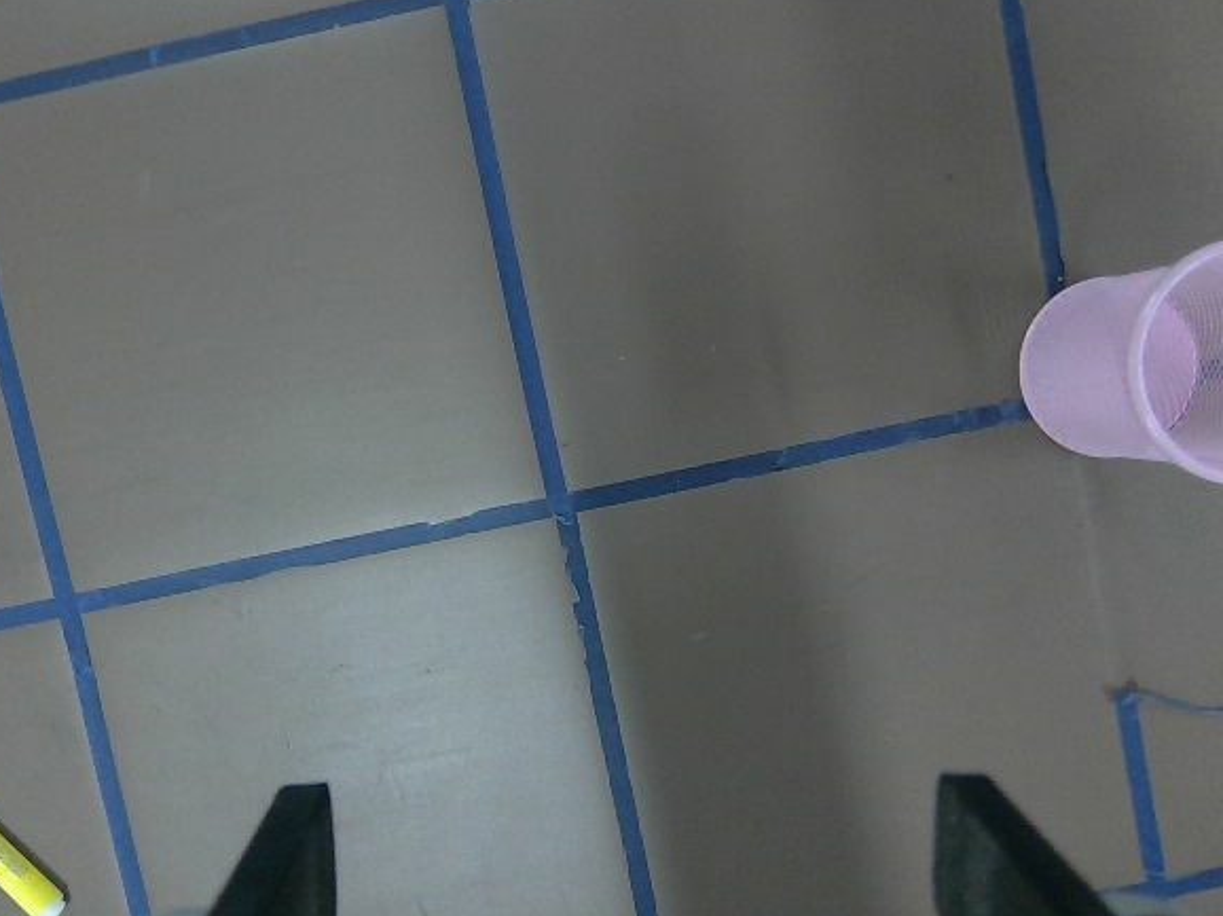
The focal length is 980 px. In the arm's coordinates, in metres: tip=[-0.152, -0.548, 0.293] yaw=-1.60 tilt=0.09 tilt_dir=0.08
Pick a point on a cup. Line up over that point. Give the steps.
Cup: pixel (1141, 371)
Spot straight below the gripper: (590, 556)
Gap right in the picture: about 0.197 m
Gap up in the picture: about 0.078 m
Picture right, in the arm's axes = (cos(yaw), sin(yaw)) = (cos(-1.60), sin(-1.60)) = (-0.029, -1.000)
Picture up, in the arm's axes = (-sin(yaw), cos(yaw)) = (1.000, -0.029)
Move = gap right * picture right + gap up * picture up = 0.197 * (-0.029, -1.000) + 0.078 * (1.000, -0.029) = (0.072, -0.199) m
Goal = tip + move = (-0.152, -0.548) + (0.072, -0.199) = (-0.080, -0.747) m
Length of the move = sqrt(0.072^2 + (-0.199)^2) = 0.212 m
Lined up already (within 0.02 m)? 0.212 >= 0.02, so no
